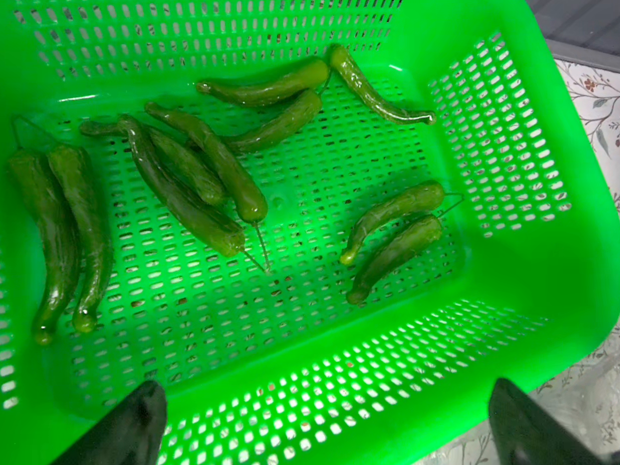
Operator: What's the distance from my viewpoint to the green basket at pixel column 60, row 16? Use a full sentence.
Robot: The camera sees the green basket at pixel column 60, row 16 at a depth of 7.2 in.
Operator: Which way must you shift to be aligned with the green basket at pixel column 60, row 16: left or right? Use a full sentence.
Robot: In this image, the green basket at pixel column 60, row 16 sits on the gripper's left.
Operator: Does the hand have to go higher or lower in its camera image to point at the green basket at pixel column 60, row 16? Use a full sentence.
Robot: The gripper, to aim squarely at the green basket at pixel column 60, row 16, must move in the image up.
